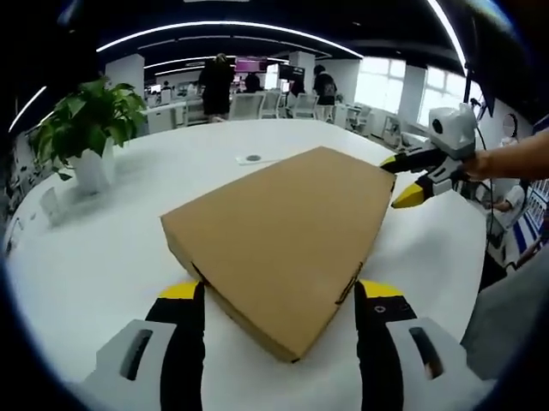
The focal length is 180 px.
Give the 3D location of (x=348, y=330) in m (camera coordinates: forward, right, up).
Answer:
(0.148, 0.072, -0.135)

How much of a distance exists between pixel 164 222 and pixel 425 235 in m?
0.41

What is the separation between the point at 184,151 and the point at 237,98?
1.55 metres

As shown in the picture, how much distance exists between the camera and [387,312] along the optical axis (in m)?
0.07

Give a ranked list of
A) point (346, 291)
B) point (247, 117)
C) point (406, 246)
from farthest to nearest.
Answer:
1. point (247, 117)
2. point (406, 246)
3. point (346, 291)

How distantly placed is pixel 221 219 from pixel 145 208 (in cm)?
25.8

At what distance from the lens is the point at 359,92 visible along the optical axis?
4446mm

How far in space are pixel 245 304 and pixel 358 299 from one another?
0.07 meters

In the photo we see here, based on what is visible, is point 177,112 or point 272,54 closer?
point 177,112

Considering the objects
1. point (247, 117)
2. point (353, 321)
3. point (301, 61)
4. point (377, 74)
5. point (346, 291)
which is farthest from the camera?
point (301, 61)

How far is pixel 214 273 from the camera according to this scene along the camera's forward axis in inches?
3.88

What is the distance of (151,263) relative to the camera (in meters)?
0.19

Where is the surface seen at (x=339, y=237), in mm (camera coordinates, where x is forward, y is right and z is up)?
(130, 44, -25)

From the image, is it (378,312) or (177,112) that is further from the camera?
(177,112)

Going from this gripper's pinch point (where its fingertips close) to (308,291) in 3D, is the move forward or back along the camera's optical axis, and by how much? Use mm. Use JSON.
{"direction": "back", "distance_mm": 30}

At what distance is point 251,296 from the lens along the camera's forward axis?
90 millimetres

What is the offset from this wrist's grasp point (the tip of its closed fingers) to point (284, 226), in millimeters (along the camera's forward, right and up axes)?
(10, 5, 34)

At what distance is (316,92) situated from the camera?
2.95 metres

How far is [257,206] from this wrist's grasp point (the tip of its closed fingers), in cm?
5.7

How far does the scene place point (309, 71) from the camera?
5.18m

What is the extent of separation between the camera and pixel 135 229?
233mm

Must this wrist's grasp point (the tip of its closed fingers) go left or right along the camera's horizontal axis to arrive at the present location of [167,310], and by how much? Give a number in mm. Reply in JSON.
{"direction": "left", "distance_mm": 57}

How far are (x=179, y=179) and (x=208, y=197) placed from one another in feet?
0.91

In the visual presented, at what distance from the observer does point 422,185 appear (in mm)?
190

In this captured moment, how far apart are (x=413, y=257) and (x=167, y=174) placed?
0.55 metres

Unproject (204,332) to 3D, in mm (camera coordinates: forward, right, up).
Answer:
(136, -77, -130)

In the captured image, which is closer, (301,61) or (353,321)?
(353,321)
